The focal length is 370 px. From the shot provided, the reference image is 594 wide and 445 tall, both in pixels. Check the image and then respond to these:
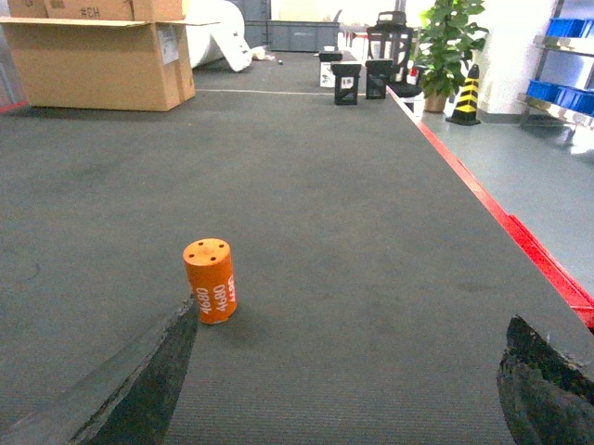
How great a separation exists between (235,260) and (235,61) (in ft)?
5.327

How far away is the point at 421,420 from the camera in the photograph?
1.007 ft

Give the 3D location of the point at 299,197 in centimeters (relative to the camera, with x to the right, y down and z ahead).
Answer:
(-0.7, -5.9, 65.0)

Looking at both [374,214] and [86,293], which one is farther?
[374,214]

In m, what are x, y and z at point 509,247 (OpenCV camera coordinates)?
(0.290, 0.023, 0.523)

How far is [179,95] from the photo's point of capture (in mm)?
1219

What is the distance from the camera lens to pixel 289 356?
355 millimetres

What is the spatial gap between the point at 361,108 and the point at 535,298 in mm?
937

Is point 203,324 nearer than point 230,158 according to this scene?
Yes

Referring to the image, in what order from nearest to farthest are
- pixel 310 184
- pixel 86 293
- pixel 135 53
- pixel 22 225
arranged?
pixel 86 293
pixel 22 225
pixel 310 184
pixel 135 53

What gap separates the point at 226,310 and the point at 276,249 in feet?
0.458

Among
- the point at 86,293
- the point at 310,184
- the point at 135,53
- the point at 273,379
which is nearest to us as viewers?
the point at 273,379

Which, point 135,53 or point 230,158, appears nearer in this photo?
point 230,158

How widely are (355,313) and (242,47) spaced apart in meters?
1.851

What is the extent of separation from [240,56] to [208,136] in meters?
1.103

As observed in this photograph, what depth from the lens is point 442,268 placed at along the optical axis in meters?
0.480

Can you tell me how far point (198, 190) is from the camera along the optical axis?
66.9cm

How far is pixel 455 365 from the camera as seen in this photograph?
1.146ft

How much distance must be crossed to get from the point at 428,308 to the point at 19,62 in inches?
52.08

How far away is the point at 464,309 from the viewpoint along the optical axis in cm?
41.4

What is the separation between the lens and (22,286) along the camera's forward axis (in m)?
0.432

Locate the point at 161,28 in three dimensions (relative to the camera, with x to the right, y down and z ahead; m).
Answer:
(-0.406, -0.582, 1.056)

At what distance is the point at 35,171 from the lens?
73.3cm
